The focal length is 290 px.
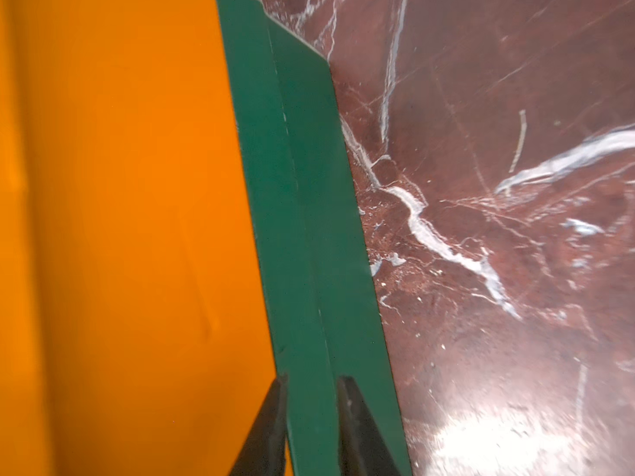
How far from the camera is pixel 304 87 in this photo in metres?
0.203

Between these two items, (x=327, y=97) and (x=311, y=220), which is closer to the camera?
(x=311, y=220)

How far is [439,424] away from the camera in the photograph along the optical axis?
0.707 ft

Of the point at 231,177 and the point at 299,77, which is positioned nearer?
the point at 231,177

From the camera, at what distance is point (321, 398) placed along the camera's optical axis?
0.518 ft

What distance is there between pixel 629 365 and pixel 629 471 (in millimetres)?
52

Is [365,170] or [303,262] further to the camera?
[365,170]

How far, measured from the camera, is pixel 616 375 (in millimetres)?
161

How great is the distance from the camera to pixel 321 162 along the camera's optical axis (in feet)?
0.669

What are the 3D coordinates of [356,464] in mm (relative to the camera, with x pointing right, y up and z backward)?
(9, -47, -67)

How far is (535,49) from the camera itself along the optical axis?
0.548 ft

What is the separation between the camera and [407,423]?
0.229 m

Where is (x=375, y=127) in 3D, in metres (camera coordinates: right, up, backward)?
(0.045, 0.081, -0.226)

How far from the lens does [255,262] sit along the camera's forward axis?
0.137 m

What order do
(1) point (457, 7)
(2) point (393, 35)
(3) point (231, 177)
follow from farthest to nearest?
(2) point (393, 35) > (1) point (457, 7) > (3) point (231, 177)

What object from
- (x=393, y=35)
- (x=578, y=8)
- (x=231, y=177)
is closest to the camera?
(x=231, y=177)

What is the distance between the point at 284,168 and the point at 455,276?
0.133 meters

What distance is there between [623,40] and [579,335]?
14.6 cm

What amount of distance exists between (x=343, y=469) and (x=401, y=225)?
0.541 ft

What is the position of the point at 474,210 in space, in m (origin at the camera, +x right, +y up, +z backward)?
(0.102, 0.017, -0.192)

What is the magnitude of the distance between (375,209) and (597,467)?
186mm

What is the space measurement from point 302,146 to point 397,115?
8.0 cm

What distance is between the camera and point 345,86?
0.779 feet
